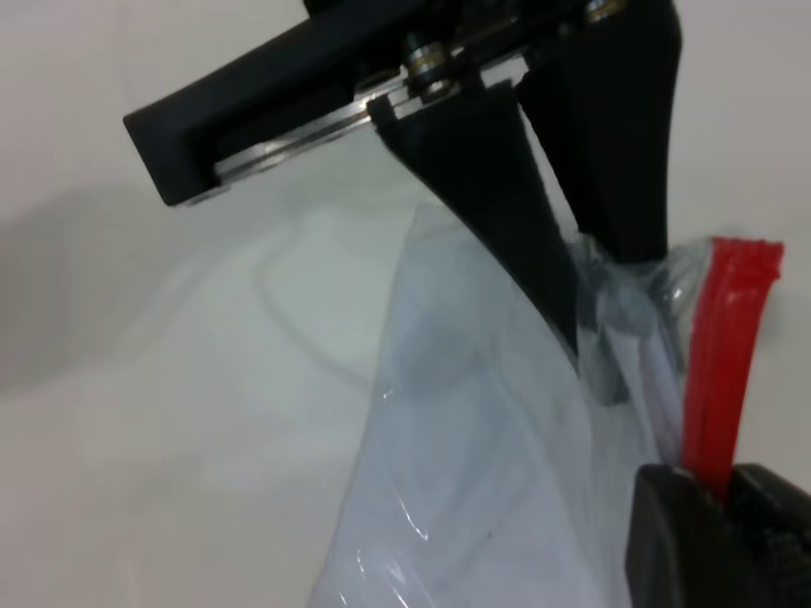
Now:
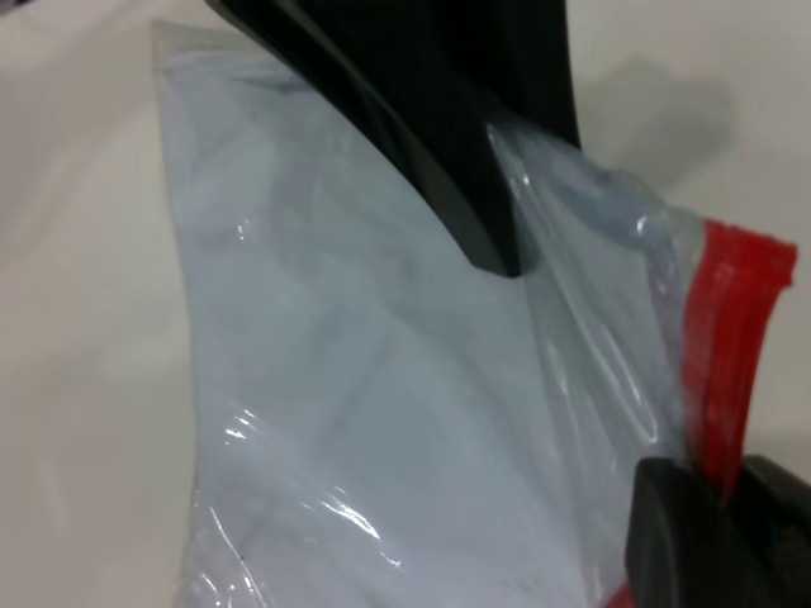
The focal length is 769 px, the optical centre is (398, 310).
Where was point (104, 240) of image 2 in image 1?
[217, 364]
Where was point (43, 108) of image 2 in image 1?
[179, 240]
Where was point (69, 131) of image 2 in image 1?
[199, 262]
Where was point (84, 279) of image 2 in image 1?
[194, 398]
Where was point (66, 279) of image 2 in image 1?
[178, 396]
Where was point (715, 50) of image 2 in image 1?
[807, 252]
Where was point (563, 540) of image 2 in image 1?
out of view
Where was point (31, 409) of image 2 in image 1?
[126, 517]
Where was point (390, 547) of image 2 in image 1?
out of view
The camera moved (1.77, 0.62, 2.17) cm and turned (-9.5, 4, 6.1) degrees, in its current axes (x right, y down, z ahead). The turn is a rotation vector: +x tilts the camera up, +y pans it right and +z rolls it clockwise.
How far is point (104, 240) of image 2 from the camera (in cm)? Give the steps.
In image 1: (217, 364)
Lens distortion: small
With the camera's turn undone = (217, 364) rotated by (9.5, -4, -6.1) degrees = (159, 258)
Shift in x = 159 - 104 = 55 px
Pixels from centre = 159 - 398 = -239 px
Depth = (focal length · move right - pixels from centre · move ahead) / shift = (769 · 1.77 - (-239) · 2.17) / 55 = (1361.13 - (-518.63)) / 55 = 1879.76 / 55 = 34.2 cm
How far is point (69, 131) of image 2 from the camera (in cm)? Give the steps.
In image 1: (199, 262)
Lens distortion: small
With the camera's turn undone = (199, 262) rotated by (9.5, -4, -6.1) degrees = (124, 155)
Shift in x = 124 - 69 = 55 px
Pixels from centre = 124 - 398 = -274 px
Depth = (focal length · move right - pixels from centre · move ahead) / shift = (769 · 1.77 - (-274) · 2.17) / 55 = (1361.13 - (-594.58)) / 55 = 1955.71 / 55 = 35.6 cm
